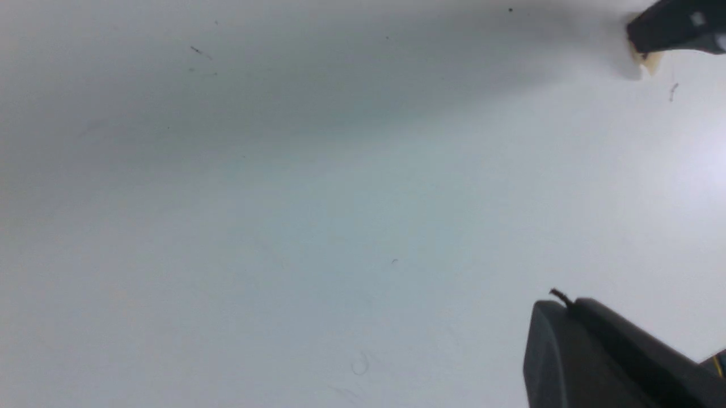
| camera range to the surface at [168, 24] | 0.323 meters |
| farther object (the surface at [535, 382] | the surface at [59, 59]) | the surface at [59, 59] |
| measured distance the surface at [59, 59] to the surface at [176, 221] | 0.121 meters |
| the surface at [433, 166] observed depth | 0.337 meters |
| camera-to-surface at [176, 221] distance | 0.301 meters |
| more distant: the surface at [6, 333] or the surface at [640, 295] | the surface at [640, 295] |
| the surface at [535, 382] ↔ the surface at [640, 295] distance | 0.280 meters |
